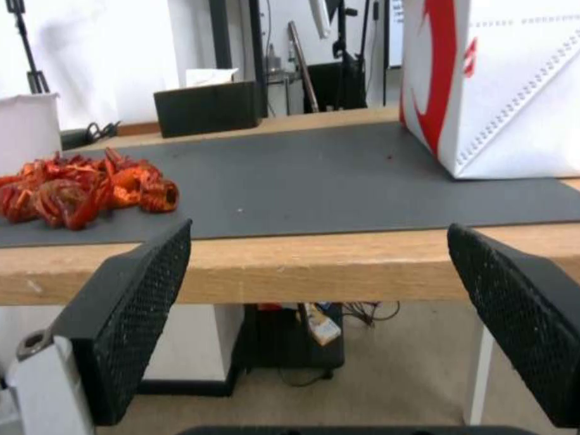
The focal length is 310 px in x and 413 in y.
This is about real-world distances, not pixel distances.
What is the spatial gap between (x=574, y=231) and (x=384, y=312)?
4.597 feet

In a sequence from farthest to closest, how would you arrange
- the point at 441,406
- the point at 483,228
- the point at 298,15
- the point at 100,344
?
the point at 298,15, the point at 441,406, the point at 483,228, the point at 100,344

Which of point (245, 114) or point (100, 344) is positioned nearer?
point (100, 344)

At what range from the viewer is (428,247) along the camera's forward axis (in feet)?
0.60

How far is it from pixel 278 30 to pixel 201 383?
2286 millimetres

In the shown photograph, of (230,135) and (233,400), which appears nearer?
(230,135)

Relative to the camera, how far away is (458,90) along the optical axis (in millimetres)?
250

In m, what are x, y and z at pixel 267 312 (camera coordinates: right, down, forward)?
(-0.105, 0.333, 1.435)

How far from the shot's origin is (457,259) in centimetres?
11.0

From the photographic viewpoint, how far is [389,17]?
223.6cm

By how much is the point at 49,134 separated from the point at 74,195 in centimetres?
22.0

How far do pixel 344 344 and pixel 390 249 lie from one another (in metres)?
1.26

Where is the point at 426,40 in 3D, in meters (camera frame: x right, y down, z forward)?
(0.137, -0.134, 0.307)

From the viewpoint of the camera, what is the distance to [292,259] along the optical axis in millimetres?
193

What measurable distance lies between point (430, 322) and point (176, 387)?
3.721 ft

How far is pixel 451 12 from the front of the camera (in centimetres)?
25.3

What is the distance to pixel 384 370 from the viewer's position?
123.6cm

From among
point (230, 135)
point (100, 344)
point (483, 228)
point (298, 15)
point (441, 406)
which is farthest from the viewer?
point (298, 15)

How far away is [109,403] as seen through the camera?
7.2cm

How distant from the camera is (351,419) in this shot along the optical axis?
1.09 meters

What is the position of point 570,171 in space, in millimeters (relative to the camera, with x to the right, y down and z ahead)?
(223, -28, 242)

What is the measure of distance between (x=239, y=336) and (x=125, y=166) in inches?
43.14

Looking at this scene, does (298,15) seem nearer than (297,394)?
No
